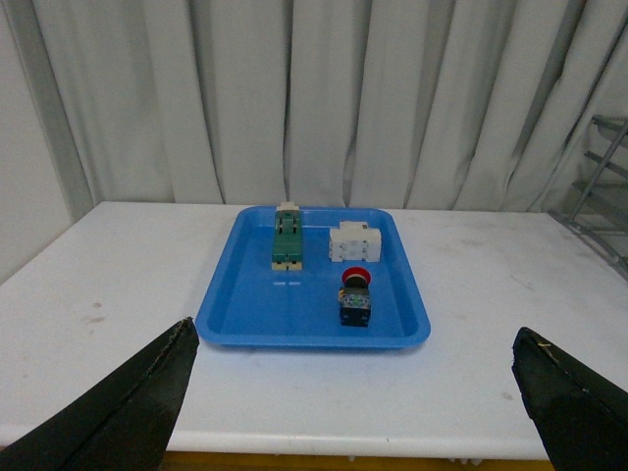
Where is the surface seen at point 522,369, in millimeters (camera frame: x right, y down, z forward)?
(51, 31, 96)

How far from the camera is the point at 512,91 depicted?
0.61 metres

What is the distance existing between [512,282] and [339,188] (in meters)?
0.33

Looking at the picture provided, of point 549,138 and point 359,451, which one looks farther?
point 549,138

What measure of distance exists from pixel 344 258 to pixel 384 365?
20.2 centimetres

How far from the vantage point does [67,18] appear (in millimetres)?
573

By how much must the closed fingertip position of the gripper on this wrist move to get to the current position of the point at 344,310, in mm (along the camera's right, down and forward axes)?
(28, 60, 363)

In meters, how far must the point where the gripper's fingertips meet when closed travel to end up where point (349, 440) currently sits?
0.30

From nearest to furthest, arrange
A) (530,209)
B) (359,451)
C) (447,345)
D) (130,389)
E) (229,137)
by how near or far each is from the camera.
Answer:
(130,389), (359,451), (447,345), (229,137), (530,209)

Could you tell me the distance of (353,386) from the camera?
0.40 metres

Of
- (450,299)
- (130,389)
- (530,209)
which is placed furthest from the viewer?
(530,209)

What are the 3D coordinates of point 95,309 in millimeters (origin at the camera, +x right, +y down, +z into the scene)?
(-278, 87, 497)

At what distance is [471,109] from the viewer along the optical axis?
0.65 metres

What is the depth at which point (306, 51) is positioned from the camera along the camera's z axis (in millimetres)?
585

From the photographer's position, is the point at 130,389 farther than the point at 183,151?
No

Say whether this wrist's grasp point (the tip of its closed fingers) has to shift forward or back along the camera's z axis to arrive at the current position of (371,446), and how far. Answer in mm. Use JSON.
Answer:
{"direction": "forward", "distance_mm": 251}

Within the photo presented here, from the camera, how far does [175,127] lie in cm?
65.8

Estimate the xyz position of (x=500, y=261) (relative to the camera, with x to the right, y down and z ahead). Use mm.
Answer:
(293, 31, 610)

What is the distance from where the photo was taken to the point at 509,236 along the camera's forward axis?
2.219 ft

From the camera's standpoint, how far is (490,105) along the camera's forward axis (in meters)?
0.64

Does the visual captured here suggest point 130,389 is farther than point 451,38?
No

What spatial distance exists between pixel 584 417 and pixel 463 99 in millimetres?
648

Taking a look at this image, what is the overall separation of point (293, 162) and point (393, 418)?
460 millimetres

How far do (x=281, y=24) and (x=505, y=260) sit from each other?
0.50 meters

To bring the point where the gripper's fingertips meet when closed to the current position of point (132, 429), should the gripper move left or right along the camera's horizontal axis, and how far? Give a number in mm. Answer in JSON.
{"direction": "left", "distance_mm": 43}

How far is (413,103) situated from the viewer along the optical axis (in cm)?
63.0

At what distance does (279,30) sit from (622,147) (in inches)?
22.64
